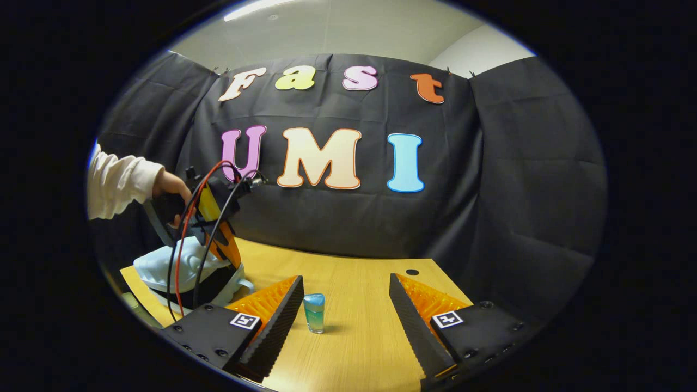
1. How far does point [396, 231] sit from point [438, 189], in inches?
10.9 in.
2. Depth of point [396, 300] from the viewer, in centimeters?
11.9 cm.
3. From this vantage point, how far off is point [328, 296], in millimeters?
443 mm.
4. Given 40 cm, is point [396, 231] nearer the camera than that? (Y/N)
N.
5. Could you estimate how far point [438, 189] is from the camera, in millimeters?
687 mm.
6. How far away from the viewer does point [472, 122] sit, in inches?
25.2 in.
